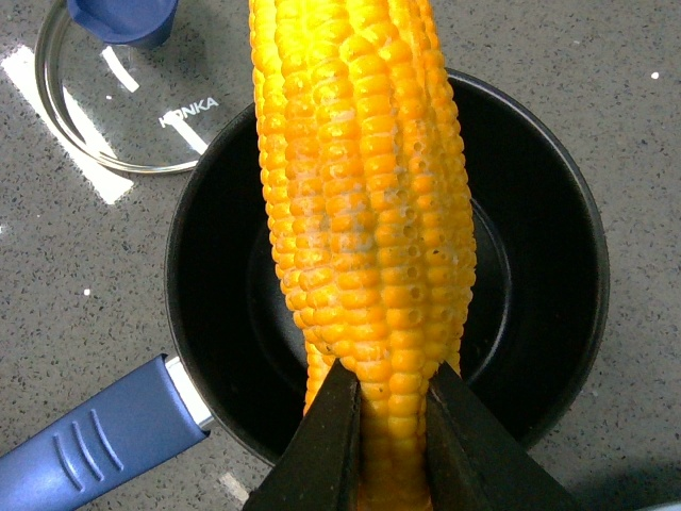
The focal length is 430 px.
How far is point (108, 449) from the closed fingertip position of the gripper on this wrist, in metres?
0.116

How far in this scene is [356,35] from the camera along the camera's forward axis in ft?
0.276

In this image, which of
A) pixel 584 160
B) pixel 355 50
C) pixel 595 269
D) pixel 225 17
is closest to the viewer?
pixel 355 50

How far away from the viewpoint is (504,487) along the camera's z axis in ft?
0.197

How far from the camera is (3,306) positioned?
25.7 centimetres

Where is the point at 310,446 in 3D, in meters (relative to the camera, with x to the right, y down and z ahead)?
(-0.005, 0.030, 0.067)

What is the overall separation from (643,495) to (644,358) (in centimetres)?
6.8

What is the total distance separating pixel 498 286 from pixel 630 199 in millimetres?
96

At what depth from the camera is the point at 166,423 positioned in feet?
0.530

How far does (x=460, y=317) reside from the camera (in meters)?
0.093

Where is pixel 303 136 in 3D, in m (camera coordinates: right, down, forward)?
(-0.008, -0.025, 0.086)

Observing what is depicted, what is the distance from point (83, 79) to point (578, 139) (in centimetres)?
32.1

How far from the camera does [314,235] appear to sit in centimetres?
8.7

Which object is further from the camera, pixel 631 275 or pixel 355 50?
pixel 631 275

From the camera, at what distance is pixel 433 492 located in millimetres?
80

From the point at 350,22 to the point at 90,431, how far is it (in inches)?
6.35

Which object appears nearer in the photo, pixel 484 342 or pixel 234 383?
pixel 234 383

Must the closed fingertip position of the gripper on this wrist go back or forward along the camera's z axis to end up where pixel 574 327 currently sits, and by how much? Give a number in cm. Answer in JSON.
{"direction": "forward", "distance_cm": 6.4}

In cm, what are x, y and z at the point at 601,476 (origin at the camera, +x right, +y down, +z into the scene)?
(13.4, 11.1, 21.5)

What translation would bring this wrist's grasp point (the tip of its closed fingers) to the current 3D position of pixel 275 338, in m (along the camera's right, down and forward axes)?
(-0.045, 0.021, 0.136)

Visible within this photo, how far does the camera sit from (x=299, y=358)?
23.3 cm

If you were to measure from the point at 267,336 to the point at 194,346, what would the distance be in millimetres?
72

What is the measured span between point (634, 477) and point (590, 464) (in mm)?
22

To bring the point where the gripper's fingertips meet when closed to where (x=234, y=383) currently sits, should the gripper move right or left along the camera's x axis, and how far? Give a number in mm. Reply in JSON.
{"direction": "left", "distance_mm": 53}

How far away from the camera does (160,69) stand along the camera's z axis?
0.280m

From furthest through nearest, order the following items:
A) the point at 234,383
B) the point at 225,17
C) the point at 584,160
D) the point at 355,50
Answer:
the point at 225,17, the point at 584,160, the point at 234,383, the point at 355,50

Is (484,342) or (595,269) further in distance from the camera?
(484,342)
